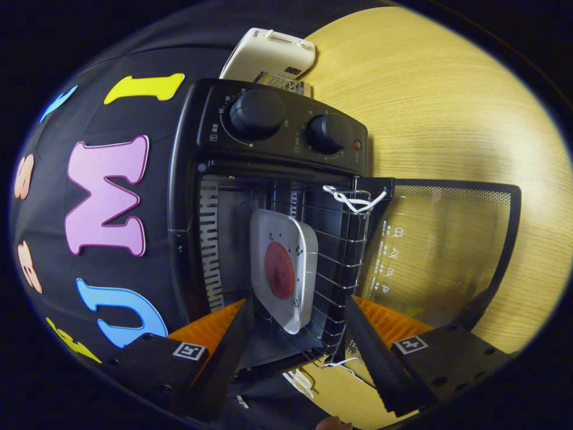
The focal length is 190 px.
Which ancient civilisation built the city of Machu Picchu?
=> The Inca
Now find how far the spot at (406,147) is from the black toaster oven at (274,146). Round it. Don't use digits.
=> Six inches.
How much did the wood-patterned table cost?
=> Can't tell from the photo.
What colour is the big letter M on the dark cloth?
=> The letter M is pinkish purple.
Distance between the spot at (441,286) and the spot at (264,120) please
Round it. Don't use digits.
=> Nine inches.
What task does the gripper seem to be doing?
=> It seems to be putting a pale tray with a reddish round patch into a toaster oven, or taking it out.
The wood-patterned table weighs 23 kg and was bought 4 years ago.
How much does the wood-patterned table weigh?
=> 23 kg
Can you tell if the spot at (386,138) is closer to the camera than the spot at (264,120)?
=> No.
